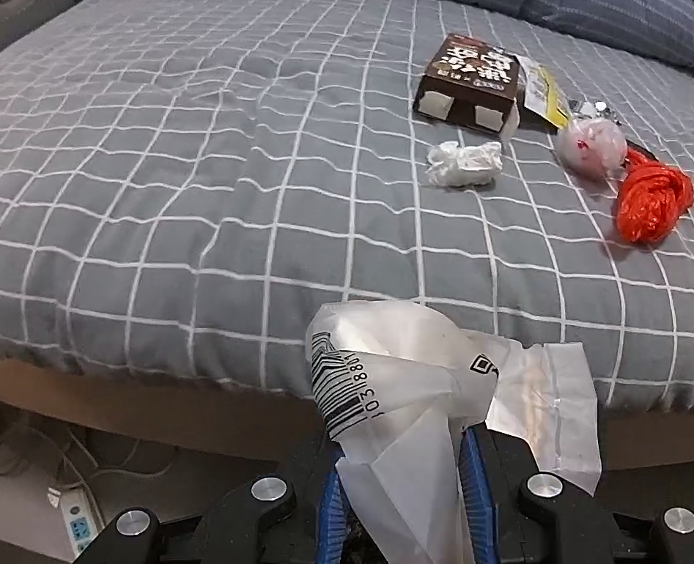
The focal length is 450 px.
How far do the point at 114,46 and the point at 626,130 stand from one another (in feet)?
2.34

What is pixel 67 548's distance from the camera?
55.0 centimetres

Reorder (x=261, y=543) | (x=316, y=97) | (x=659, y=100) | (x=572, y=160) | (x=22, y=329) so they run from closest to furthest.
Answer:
(x=261, y=543) < (x=22, y=329) < (x=572, y=160) < (x=316, y=97) < (x=659, y=100)

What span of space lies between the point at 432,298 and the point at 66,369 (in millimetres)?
275

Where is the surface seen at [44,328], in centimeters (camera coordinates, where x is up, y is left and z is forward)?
(-3.1, 22.3, 27.5)

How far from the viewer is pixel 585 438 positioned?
0.416 feet

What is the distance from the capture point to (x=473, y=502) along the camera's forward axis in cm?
7.9

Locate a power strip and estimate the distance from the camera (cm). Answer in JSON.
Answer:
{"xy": [75, 521], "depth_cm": 57.2}

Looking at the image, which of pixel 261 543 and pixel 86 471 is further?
pixel 86 471

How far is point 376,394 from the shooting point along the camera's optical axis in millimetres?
97

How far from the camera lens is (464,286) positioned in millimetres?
277

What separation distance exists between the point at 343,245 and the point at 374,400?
0.19 meters

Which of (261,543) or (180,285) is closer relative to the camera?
(261,543)

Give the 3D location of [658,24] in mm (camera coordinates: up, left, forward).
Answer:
(609, -686, 725)

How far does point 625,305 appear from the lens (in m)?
0.27

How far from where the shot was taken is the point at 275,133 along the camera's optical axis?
356 millimetres

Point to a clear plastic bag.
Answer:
(409, 396)

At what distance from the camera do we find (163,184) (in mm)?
325

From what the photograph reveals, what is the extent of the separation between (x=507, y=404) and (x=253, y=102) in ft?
1.23
